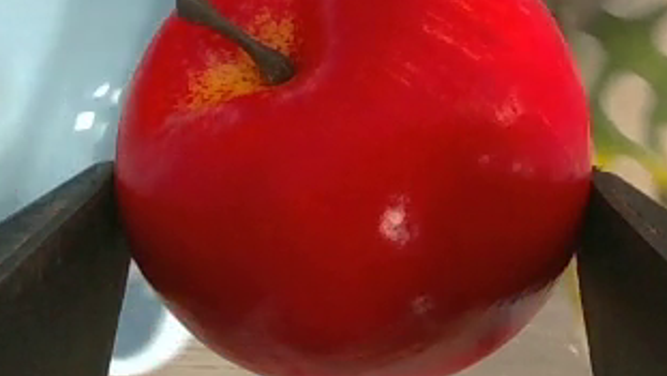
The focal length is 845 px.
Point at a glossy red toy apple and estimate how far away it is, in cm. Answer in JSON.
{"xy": [354, 153], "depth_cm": 10.9}
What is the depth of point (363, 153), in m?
0.109
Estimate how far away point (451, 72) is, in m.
0.113
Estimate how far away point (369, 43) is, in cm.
11.5
